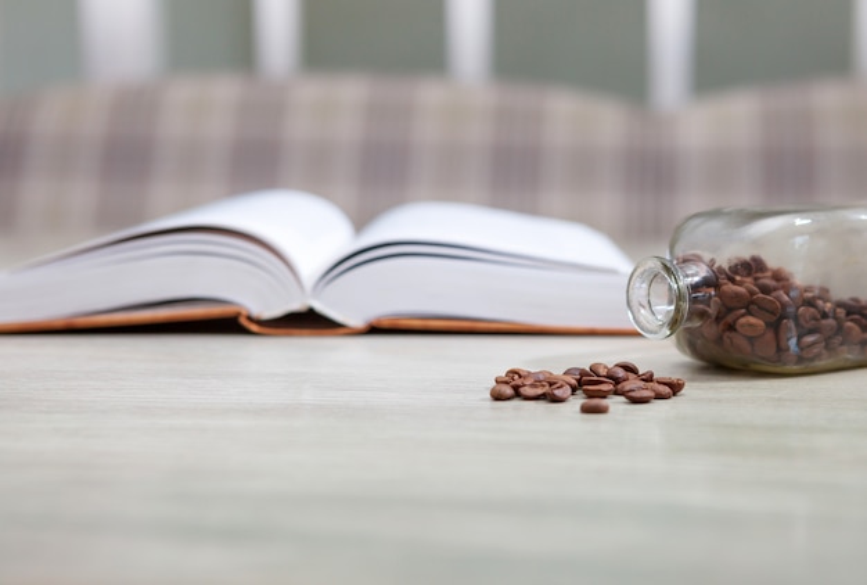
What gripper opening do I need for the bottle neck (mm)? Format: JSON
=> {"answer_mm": 32}
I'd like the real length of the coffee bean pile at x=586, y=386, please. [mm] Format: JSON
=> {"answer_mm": 63}
